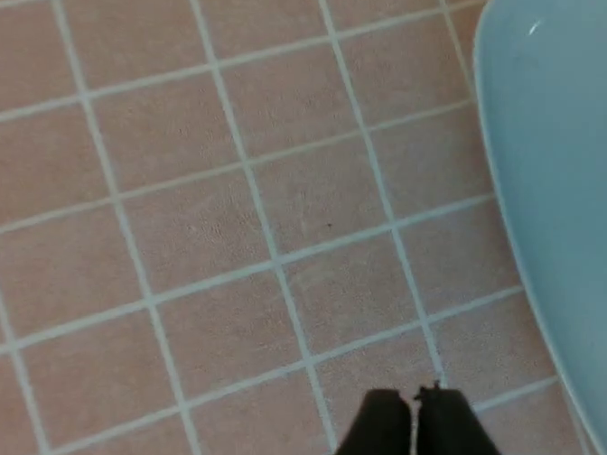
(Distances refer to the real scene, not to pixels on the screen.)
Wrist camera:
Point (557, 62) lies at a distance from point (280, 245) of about 5.3 in.
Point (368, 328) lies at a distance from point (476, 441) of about 8.6 in.
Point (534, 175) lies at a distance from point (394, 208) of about 2.3 in.
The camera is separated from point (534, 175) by 12.6 in.
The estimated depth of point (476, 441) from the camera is 3.8 in.
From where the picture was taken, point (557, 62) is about 12.8 in away.
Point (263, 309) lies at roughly 12.2 in from the camera.
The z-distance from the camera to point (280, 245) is 12.3 in.
